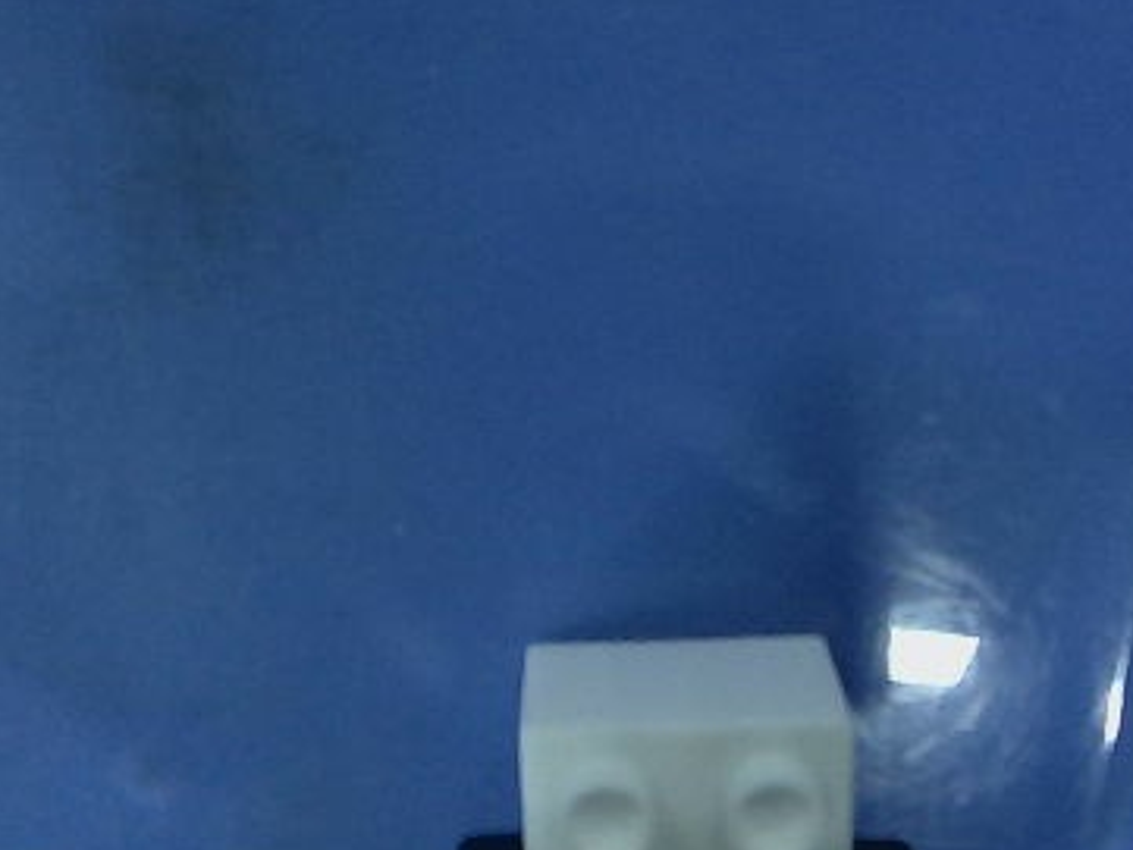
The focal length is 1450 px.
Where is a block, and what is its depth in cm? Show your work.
Pixel: (685, 763)
Opposite edges: (525, 824), (852, 824)
Size in pixels = 852 - 525 = 327 px
Physical size ≈ 3.2 cm
Distance = focal length × physical size / size in pixels = 1450 × 3.2 / 327 = 14.2 cm
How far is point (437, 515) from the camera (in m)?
0.15
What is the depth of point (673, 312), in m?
0.15
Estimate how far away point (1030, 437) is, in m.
0.16
